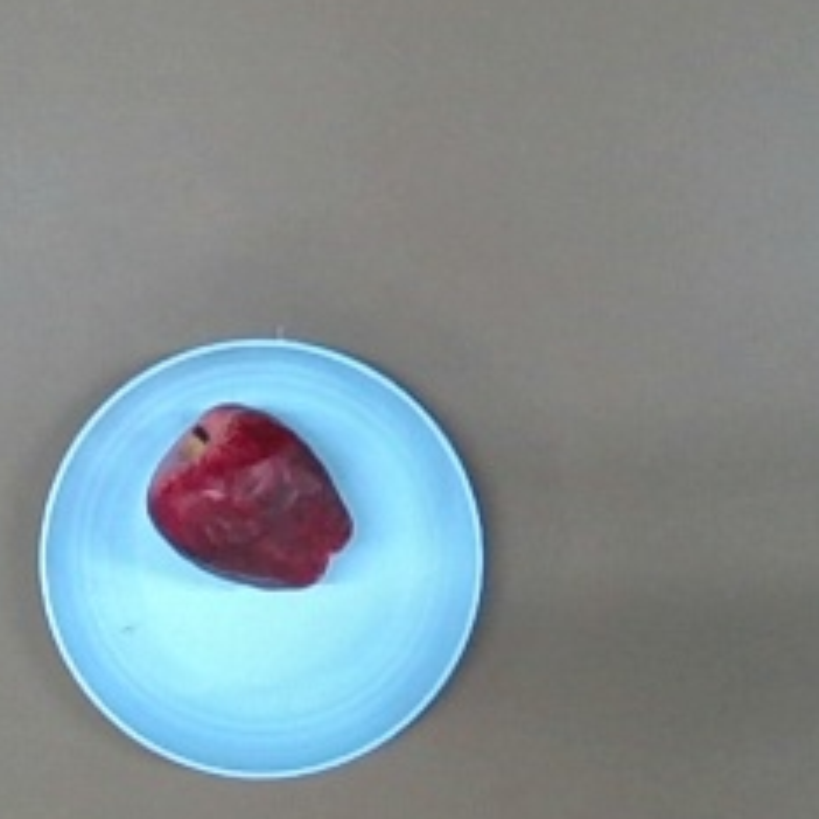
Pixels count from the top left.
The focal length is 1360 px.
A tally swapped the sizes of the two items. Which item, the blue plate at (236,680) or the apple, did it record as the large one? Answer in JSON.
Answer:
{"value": "the apple"}
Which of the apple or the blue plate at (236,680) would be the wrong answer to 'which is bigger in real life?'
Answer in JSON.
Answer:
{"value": "the apple"}
